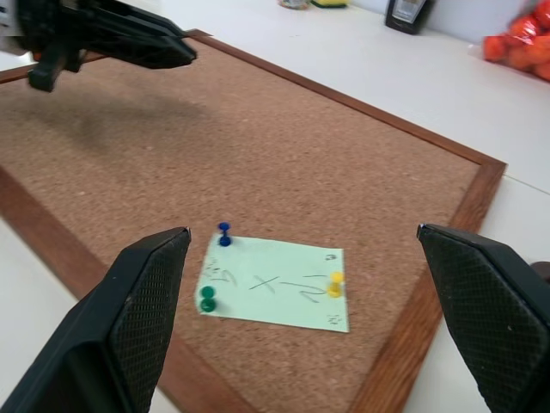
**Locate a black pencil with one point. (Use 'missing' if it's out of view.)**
missing

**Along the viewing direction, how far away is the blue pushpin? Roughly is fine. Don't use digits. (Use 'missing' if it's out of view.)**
One hundred eighty-six millimetres

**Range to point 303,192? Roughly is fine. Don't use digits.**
Two hundred twenty-nine millimetres

